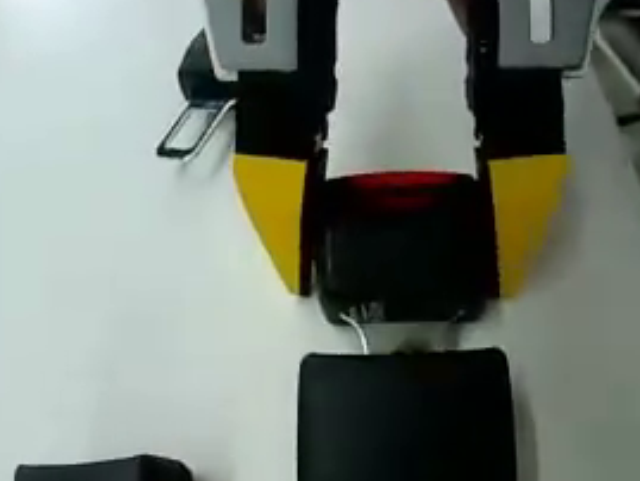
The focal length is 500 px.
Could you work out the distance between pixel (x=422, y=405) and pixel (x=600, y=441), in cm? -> 6.4 cm
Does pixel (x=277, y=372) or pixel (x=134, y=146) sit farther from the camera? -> Pixel (x=134, y=146)
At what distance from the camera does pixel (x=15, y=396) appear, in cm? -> 16.1 cm
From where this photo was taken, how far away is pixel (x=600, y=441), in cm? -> 12.1 cm
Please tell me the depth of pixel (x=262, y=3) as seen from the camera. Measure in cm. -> 12.6 cm
